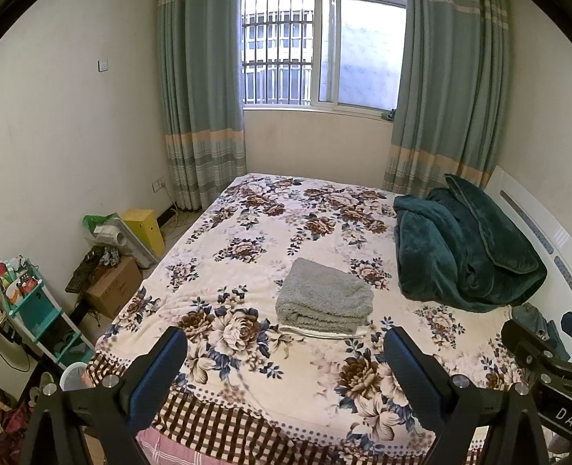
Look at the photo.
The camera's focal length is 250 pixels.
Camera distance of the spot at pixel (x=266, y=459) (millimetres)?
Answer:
approximately 417 millimetres
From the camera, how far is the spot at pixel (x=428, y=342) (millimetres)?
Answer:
approximately 723 millimetres
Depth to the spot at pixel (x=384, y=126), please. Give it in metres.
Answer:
approximately 1.608 metres
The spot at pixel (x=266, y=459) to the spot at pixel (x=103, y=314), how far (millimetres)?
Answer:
approximately 1499 millimetres
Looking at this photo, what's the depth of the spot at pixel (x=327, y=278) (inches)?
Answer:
approximately 32.4 inches
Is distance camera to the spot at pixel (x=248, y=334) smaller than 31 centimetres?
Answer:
no
